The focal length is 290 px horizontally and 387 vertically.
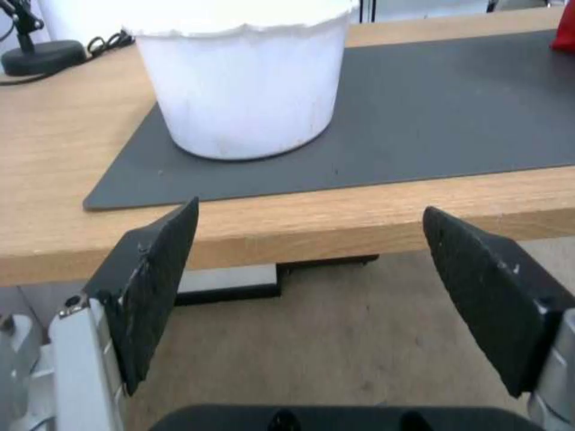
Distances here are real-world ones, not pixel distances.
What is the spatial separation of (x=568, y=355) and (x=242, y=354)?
41.28 inches

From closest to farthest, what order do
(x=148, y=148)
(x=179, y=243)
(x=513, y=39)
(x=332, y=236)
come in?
(x=179, y=243), (x=332, y=236), (x=148, y=148), (x=513, y=39)

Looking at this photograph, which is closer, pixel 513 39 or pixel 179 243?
pixel 179 243

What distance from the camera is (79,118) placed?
0.402 metres

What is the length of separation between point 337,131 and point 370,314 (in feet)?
2.964

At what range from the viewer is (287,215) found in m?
0.231

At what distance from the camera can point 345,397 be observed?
2.988ft

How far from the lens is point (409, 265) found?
127.0 cm

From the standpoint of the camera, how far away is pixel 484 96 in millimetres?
360

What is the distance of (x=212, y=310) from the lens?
1171 millimetres

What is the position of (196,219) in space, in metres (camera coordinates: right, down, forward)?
(-0.041, 0.001, 0.132)

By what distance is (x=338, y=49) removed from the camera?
278 millimetres

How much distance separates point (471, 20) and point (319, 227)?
2.406ft

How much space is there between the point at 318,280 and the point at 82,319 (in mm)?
1203

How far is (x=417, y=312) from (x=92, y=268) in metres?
1.116

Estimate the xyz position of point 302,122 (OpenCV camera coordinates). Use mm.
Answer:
(15, -68, 281)

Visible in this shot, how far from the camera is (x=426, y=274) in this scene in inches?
48.49

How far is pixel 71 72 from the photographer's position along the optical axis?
1.913 feet

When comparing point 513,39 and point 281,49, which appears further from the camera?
point 513,39

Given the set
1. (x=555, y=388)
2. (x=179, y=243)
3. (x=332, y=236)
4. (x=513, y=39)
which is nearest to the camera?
(x=555, y=388)

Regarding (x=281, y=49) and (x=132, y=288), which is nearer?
(x=132, y=288)

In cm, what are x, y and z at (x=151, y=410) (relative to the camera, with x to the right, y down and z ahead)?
(-42.8, 46.4, 92.2)

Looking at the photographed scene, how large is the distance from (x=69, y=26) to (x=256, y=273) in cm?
82.0
